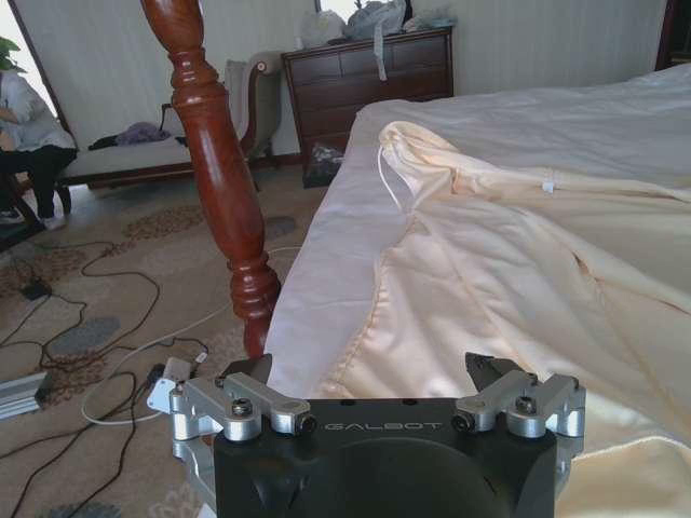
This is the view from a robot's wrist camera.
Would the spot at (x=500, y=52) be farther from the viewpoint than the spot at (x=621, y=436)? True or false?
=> true
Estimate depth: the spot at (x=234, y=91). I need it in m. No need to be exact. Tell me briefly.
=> Depth: 2.9 metres.
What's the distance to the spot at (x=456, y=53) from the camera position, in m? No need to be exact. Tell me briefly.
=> That's 3.3 metres.
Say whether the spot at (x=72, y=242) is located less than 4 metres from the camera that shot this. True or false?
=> true
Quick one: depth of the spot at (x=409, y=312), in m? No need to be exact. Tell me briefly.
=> It's about 0.4 metres away.
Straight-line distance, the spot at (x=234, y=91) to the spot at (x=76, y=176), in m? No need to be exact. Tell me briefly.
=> Close to 1.4 metres.
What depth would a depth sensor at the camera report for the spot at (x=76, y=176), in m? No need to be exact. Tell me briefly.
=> Its depth is about 3.2 metres.
